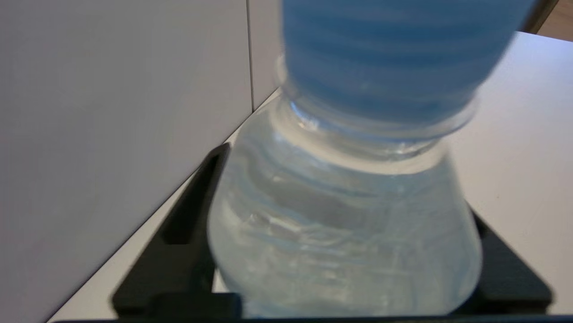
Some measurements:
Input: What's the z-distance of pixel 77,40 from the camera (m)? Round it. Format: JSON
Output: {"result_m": 0.13}
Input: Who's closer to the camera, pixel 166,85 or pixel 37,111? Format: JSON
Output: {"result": "pixel 37,111"}
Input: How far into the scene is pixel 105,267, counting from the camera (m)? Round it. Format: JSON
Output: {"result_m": 0.19}
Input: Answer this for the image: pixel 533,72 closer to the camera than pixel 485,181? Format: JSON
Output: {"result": false}
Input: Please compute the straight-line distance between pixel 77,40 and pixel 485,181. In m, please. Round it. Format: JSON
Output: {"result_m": 0.30}
